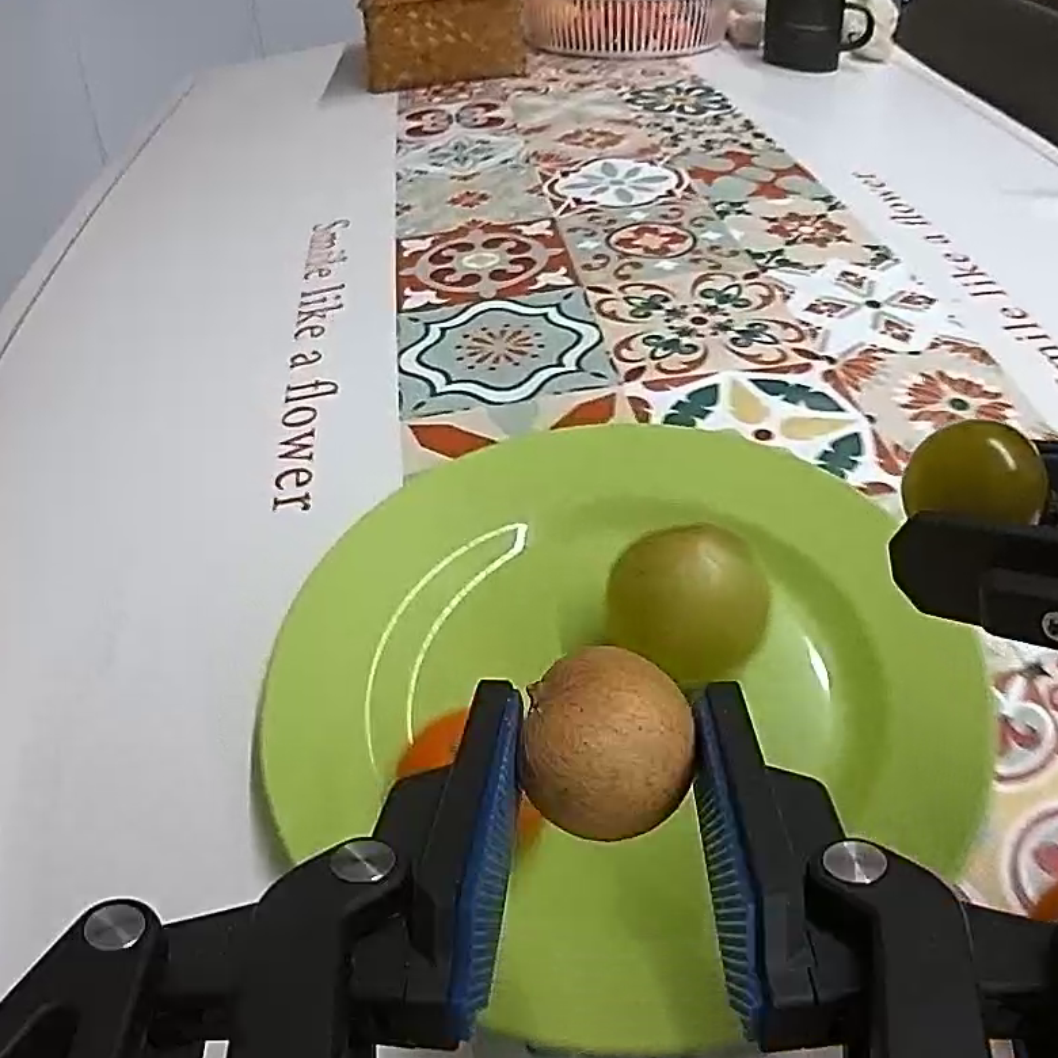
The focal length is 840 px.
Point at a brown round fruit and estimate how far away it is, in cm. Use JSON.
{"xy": [611, 743], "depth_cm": 10.7}
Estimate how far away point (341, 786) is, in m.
0.22
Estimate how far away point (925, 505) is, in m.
0.14
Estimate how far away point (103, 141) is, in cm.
156.5
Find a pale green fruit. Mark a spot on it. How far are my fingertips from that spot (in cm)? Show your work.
Where the fingertips would meet: at (604, 712), depth ≈ 13.1 cm
Pale green fruit: at (688, 598), depth ≈ 22.7 cm
Ahead = object depth - fingertip depth = 22.7 - 13.1 = 9.6 cm
Right of the fingertips ≈ 2.3 cm
Down from the fingertips ≈ -0.6 cm
Total distance = √(ahead² + right² + down²) = √(9.6² + 2.3² + (-0.6)²) = 9.9 cm
